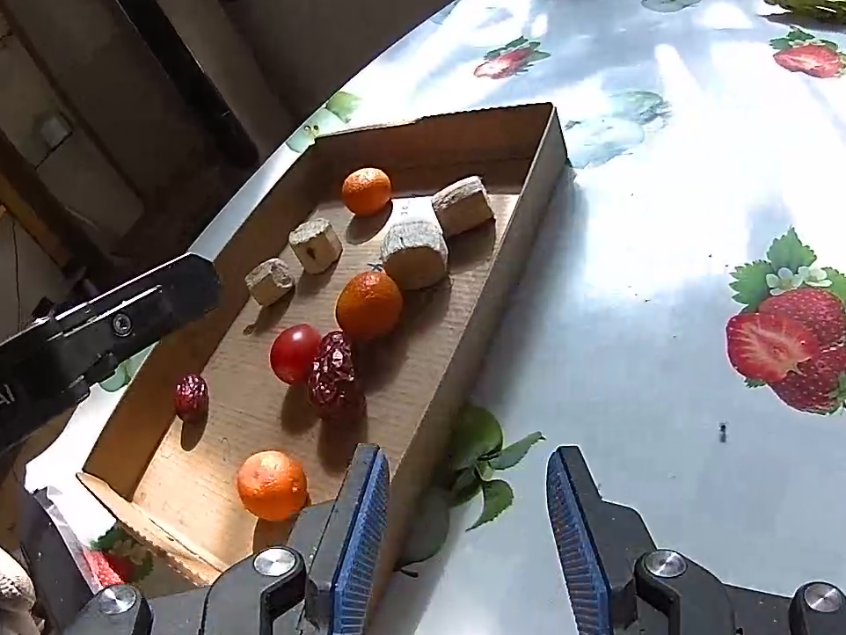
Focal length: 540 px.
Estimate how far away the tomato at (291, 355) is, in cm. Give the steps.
Physical size: about 3.0 cm
Edges: (281, 379), (305, 324)
Size in pixels = sqrt((305 - 281)^2 + (379 - 324)^2) = 60 px
Depth = focal length * physical size / size in pixels = 540 * 3.0 / 60 = 27.0 cm
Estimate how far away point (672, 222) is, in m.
0.255
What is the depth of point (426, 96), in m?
0.466
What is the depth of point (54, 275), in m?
1.570
